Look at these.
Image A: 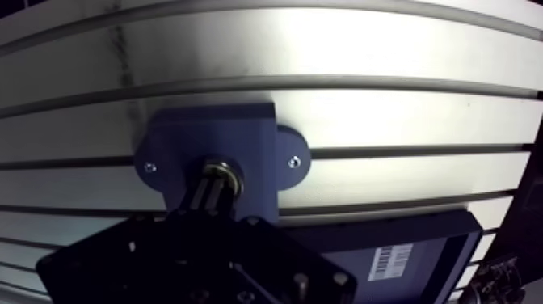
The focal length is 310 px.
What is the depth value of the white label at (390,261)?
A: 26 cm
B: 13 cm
A: 26 cm
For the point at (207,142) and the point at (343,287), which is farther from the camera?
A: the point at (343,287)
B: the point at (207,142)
B: the point at (207,142)
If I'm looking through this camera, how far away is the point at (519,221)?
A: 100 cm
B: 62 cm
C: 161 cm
C: 161 cm
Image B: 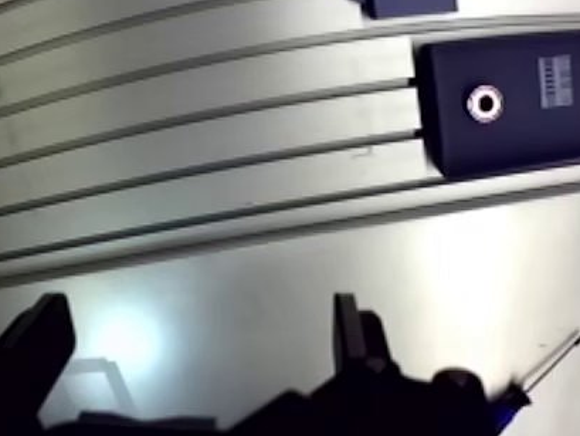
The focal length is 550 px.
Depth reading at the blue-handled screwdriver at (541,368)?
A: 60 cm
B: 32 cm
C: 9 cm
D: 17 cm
A: 60 cm
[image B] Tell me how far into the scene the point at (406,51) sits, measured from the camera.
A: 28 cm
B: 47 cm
B: 47 cm
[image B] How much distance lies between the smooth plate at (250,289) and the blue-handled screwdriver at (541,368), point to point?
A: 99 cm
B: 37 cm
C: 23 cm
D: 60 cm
B: 37 cm
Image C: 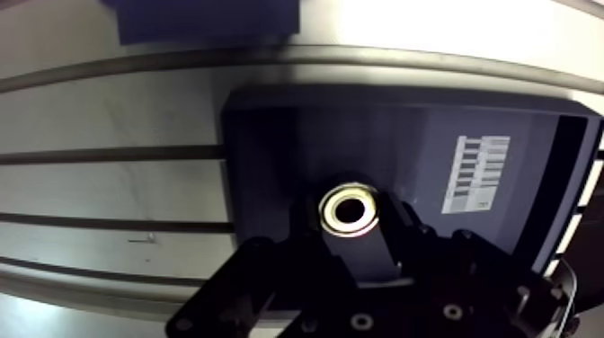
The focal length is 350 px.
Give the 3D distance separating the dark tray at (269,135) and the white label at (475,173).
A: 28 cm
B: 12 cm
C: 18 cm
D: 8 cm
B: 12 cm
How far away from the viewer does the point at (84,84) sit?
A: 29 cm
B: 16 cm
B: 16 cm
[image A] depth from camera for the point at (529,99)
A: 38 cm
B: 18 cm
B: 18 cm
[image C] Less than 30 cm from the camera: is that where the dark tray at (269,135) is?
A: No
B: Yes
B: Yes
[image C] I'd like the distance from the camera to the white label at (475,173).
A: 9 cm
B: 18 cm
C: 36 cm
B: 18 cm
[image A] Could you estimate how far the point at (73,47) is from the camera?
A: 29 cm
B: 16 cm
B: 16 cm
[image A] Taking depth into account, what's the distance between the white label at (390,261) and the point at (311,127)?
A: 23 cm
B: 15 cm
B: 15 cm
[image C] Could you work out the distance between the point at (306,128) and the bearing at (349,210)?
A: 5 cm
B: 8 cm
A: 5 cm
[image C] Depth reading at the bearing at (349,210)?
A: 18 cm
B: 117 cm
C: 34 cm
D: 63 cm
A: 18 cm
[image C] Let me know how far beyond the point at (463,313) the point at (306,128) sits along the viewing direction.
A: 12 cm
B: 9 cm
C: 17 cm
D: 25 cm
B: 9 cm
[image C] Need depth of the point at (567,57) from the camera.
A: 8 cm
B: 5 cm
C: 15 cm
C: 15 cm
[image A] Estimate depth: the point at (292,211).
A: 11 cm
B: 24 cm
B: 24 cm
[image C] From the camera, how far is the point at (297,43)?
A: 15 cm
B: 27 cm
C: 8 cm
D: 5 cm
A: 15 cm
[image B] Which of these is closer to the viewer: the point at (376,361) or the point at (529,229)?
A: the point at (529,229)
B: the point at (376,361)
B: the point at (376,361)
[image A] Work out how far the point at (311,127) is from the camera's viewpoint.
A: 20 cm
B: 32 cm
A: 20 cm
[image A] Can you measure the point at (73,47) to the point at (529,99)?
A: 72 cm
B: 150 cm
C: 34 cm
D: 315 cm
C: 34 cm
